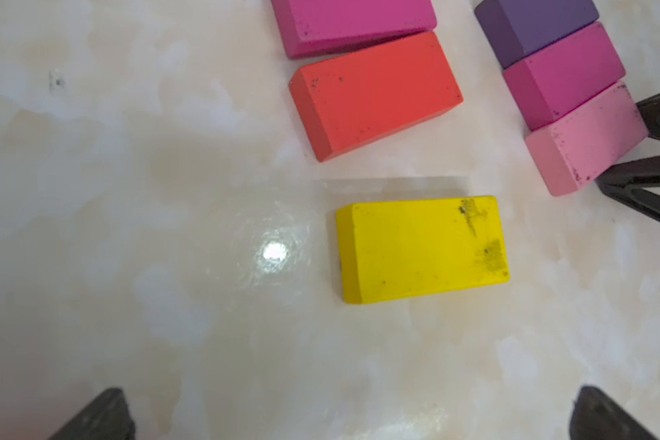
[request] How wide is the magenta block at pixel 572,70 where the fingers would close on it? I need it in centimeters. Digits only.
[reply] 3
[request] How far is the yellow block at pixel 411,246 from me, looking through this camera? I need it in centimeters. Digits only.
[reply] 15
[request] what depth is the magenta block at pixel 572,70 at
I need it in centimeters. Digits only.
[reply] 20
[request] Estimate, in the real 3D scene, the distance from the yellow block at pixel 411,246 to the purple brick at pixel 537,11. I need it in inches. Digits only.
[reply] 5
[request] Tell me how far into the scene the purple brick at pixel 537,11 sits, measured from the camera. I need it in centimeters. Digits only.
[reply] 20
